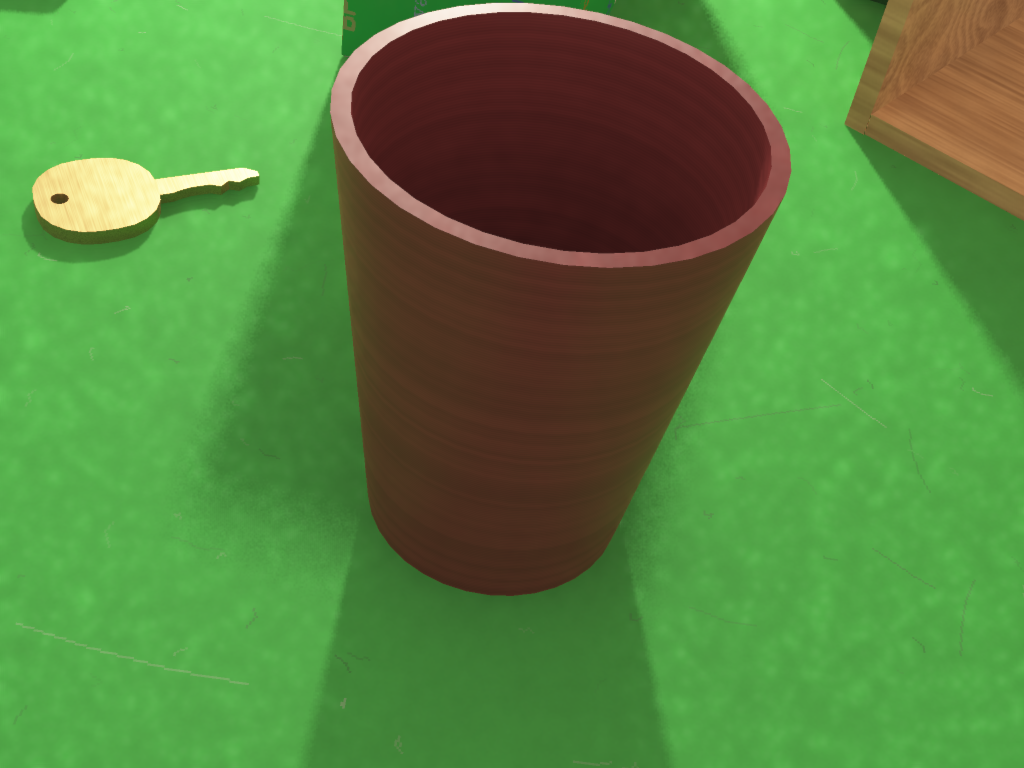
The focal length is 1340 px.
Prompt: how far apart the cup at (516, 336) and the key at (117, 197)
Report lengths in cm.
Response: 15.3 centimetres

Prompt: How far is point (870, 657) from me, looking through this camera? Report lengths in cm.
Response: 24.6 centimetres

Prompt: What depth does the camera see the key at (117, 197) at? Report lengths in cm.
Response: 30.7 centimetres

